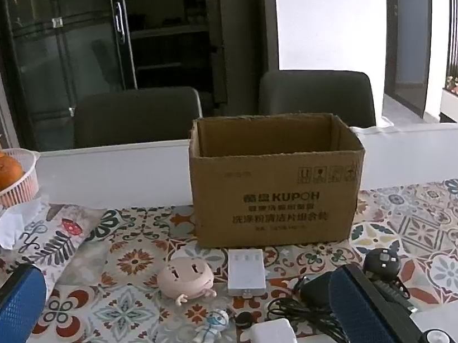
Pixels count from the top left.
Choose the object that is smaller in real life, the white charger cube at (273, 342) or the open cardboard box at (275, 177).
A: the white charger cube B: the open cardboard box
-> A: the white charger cube
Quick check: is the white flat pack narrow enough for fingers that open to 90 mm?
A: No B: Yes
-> B: Yes
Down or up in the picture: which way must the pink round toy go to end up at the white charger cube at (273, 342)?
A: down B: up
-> A: down
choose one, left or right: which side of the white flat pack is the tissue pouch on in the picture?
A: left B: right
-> A: left
